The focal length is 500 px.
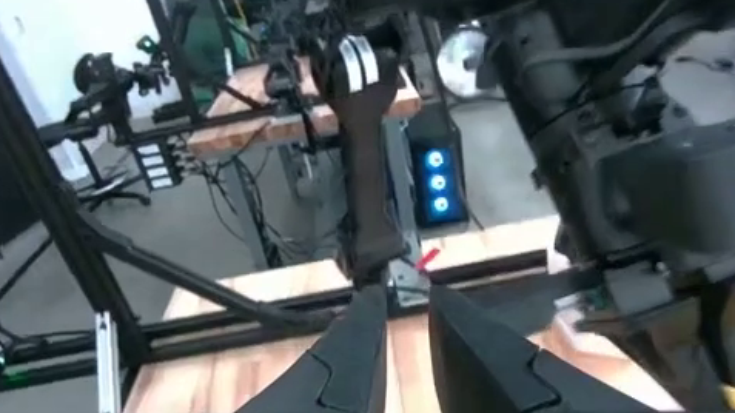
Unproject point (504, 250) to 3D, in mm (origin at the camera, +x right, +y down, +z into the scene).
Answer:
(218, 70, 791)

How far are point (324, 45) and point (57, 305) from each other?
8.932 ft

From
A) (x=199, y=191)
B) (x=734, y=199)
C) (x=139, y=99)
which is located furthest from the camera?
(x=199, y=191)

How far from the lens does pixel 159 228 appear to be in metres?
2.905

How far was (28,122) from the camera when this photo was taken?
558 mm

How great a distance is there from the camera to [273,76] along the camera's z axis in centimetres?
182.8

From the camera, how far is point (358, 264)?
0.655 meters

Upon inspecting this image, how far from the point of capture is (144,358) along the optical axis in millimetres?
732

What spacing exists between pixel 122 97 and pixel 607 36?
1935 millimetres

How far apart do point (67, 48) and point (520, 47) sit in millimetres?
4418

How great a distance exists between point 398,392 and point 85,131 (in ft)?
5.552

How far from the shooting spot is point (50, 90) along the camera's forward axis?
4.035 metres

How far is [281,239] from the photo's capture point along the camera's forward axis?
2.372 meters

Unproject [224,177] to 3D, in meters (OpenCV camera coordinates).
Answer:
(-0.545, -0.107, 1.920)

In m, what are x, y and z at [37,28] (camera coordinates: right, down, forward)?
(-2.460, -1.326, 3.787)

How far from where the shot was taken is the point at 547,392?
2.40 inches

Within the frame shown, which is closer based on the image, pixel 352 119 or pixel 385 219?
pixel 352 119

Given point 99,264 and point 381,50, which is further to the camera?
point 99,264

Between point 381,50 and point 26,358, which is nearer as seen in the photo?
point 381,50

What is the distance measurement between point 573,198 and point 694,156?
5.8 centimetres

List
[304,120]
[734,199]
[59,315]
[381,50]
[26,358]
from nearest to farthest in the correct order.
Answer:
[734,199] → [381,50] → [26,358] → [304,120] → [59,315]

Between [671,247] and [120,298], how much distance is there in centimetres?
69.0

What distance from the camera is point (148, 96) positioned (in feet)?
7.003
